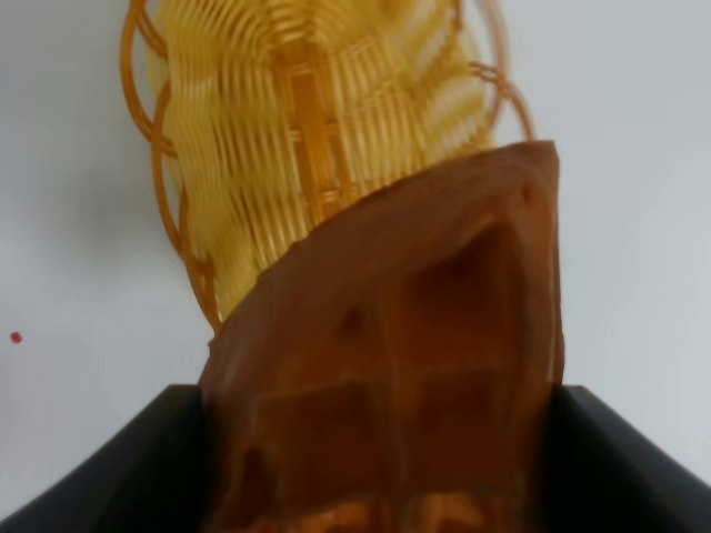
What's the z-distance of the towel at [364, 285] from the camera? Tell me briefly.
I don't see any towel in this image.
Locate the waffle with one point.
[412, 354]
